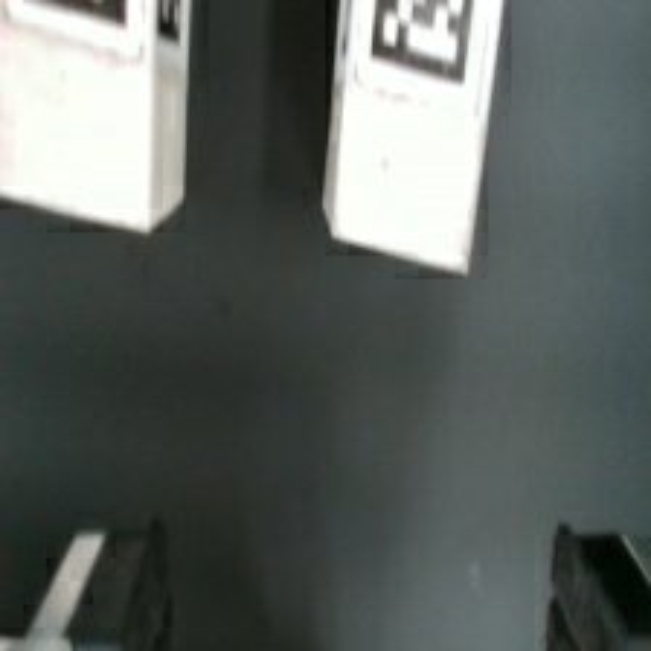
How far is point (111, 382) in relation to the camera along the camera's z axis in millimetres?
128

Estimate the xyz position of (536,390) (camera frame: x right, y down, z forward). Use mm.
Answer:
(62, 12, 139)

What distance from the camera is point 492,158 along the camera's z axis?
0.128 meters

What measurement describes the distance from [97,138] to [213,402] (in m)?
0.054

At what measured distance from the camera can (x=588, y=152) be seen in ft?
0.426

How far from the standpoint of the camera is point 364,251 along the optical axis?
0.128m

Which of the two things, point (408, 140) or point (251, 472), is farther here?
point (251, 472)

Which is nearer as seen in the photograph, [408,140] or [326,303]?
[408,140]

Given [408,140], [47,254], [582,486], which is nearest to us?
[408,140]

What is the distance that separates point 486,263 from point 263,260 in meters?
0.064

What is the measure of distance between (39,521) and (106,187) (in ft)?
0.238

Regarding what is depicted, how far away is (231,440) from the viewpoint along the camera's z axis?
132 mm

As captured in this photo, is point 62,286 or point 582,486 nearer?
point 62,286

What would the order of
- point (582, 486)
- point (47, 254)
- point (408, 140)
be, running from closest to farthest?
point (408, 140) → point (47, 254) → point (582, 486)

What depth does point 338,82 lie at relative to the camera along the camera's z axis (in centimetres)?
10.4

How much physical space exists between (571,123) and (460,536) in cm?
7.5

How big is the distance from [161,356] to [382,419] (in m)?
0.064

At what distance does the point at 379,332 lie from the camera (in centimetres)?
13.2

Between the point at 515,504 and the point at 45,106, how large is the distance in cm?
13.7

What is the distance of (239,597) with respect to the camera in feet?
0.457

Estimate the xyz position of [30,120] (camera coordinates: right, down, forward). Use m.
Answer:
(-0.058, -0.022, 0.089)

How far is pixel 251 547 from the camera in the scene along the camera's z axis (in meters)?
0.138

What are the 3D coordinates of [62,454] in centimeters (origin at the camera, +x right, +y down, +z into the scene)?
(-7.5, 2.1, 12.9)
